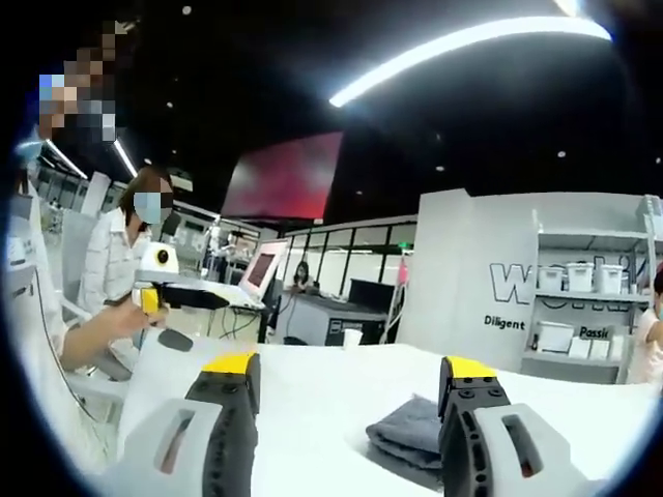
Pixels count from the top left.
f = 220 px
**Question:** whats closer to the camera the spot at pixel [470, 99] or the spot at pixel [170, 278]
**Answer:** the spot at pixel [170, 278]

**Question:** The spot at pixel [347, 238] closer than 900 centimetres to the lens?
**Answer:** yes

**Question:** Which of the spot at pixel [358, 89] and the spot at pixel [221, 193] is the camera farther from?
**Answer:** the spot at pixel [221, 193]

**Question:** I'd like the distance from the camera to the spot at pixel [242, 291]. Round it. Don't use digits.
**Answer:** eighty-three centimetres

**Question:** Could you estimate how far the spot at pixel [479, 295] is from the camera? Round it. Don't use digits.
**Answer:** two hundred thirty-eight centimetres

